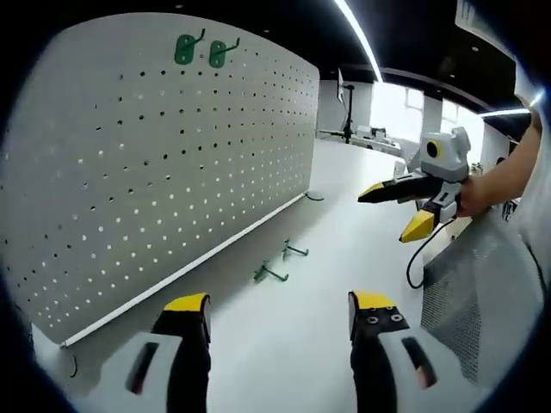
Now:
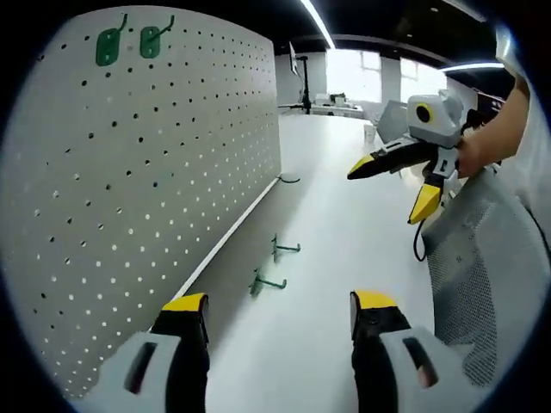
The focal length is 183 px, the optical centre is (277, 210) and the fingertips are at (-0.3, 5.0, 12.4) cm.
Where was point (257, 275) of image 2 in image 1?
[264, 265]
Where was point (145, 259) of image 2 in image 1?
[158, 231]
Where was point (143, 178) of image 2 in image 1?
[176, 164]
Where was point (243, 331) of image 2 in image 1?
[241, 312]
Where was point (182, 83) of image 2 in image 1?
[237, 93]
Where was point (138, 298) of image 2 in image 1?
[140, 263]
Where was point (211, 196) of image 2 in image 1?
[231, 196]
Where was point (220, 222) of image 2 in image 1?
[235, 221]
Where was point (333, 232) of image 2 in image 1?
[342, 247]
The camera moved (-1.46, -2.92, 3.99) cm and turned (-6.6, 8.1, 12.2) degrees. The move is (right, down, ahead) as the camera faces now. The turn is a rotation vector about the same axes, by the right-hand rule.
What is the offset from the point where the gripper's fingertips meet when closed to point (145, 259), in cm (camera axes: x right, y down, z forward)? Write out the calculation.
Same point in image 1: (158, 231)
Lens distortion: too large to triangulate
Depth by eye ≈ 15.9 cm
Right of the camera ≈ -14.8 cm
Down from the camera ≈ 5.5 cm
From the fingertips = (right, down, depth) − fingertips = (-14.8, 5.5, 15.9) − (-0.3, 5.0, 12.4) = (-14.5, 0.5, 3.5) cm
Is that point where the fingertips would close? no
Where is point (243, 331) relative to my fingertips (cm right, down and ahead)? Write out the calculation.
Same point in image 1: (241, 312)
Lens distortion: too large to triangulate
Depth by eye ≈ 18.0 cm
Right of the camera ≈ -4.1 cm
Down from the camera ≈ 14.5 cm
From the fingertips = (right, down, depth) − fingertips = (-4.1, 14.5, 18.0) − (-0.3, 5.0, 12.4) = (-3.8, 9.5, 5.6) cm
Is that point where the fingertips would close? no
